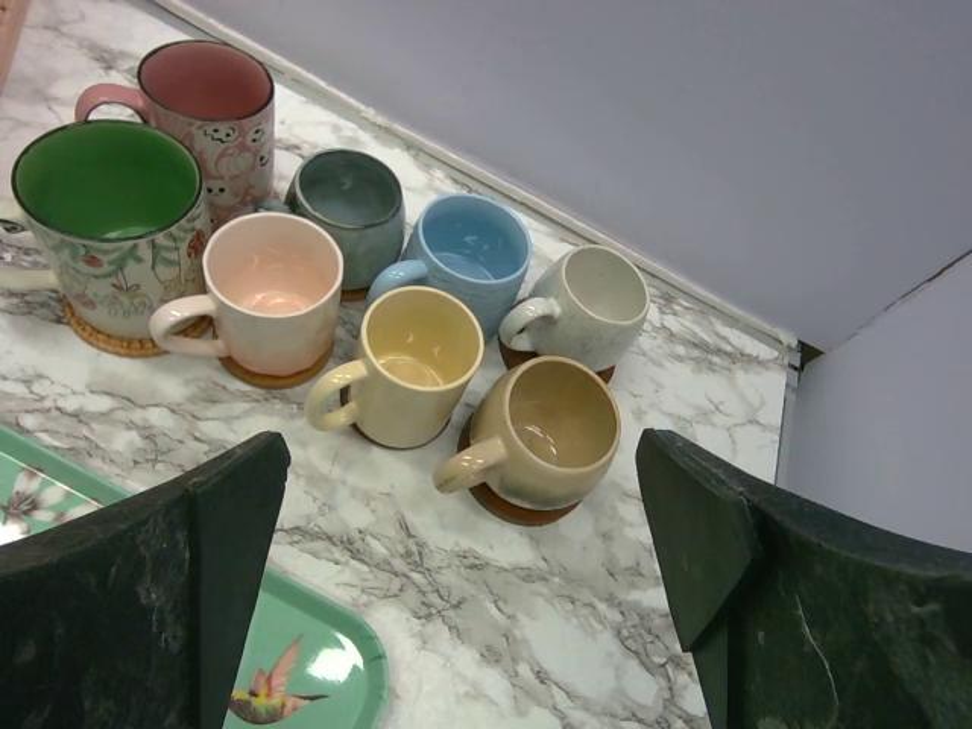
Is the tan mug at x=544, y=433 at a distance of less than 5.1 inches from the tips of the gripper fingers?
Nope
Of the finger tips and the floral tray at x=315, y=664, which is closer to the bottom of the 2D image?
The floral tray at x=315, y=664
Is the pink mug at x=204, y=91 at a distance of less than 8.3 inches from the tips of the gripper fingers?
Nope
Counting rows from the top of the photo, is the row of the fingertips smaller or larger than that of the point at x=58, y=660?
Smaller
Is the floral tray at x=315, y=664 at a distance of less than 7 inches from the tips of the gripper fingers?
Nope
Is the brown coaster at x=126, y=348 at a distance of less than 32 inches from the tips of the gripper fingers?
Yep
